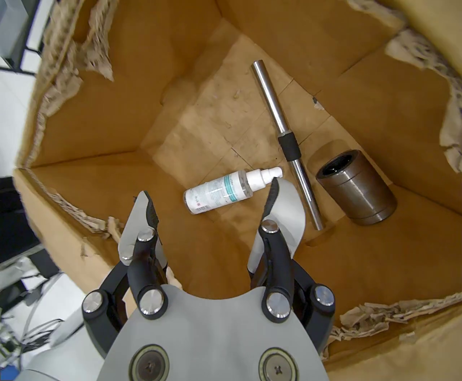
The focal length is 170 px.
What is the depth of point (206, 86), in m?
0.227
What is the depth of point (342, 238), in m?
0.207
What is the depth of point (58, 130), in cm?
15.0
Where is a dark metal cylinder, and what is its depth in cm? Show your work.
Location: (348, 178)
Edge pixels: (333, 158), (381, 220)
Size in pixels = sqrt((381 - 333)**2 + (220 - 158)**2) = 78 px
Physical size ~ 8.6 cm
Distance = focal length * physical size / size in pixels = 170 * 8.6 / 78 = 18.7 cm
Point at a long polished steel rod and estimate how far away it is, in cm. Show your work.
Location: (286, 138)
Edge pixels: (256, 61), (322, 229)
Size in pixels = sqrt((322 - 256)**2 + (229 - 61)**2) = 180 px
Physical size ~ 23.6 cm
Distance = focal length * physical size / size in pixels = 170 * 23.6 / 180 = 22.3 cm
